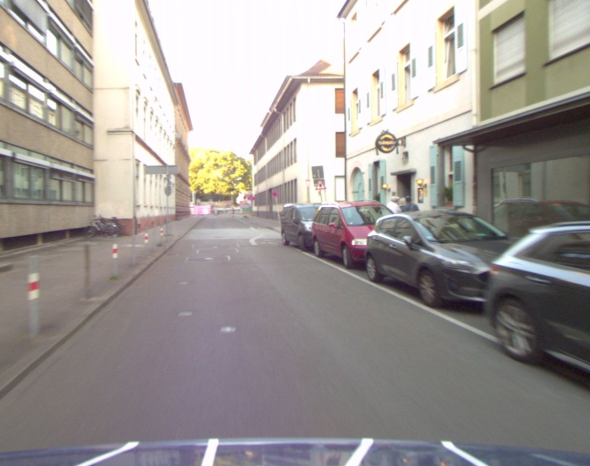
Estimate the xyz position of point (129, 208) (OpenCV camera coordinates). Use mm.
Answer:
(-9228, -1365, 23694)

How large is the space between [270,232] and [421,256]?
23144mm

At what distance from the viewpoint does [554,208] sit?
13.2 meters

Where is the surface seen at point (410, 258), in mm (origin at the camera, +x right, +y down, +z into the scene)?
(1811, 407, 8104)

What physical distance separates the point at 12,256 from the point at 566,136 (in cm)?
1499

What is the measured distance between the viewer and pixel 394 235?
905 centimetres

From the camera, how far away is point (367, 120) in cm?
2107

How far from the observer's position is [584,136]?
9549 mm

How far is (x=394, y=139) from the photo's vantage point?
1720 cm

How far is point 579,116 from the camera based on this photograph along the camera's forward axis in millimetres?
8501

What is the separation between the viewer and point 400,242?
351 inches

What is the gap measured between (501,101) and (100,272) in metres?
10.7

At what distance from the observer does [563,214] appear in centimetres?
1328

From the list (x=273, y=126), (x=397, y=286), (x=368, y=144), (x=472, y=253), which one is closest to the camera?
(x=472, y=253)

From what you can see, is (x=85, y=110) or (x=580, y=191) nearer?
(x=580, y=191)

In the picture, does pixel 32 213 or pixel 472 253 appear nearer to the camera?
pixel 472 253

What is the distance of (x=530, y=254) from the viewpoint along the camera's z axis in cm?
500

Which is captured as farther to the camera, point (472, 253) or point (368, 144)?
point (368, 144)

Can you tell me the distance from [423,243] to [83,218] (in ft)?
59.4

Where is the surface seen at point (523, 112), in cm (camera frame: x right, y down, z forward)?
(494, -274, 1120)

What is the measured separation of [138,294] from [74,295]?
1.27 metres

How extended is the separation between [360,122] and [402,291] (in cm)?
1412

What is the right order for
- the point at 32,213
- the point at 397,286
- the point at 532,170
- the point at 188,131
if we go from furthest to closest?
1. the point at 188,131
2. the point at 32,213
3. the point at 532,170
4. the point at 397,286
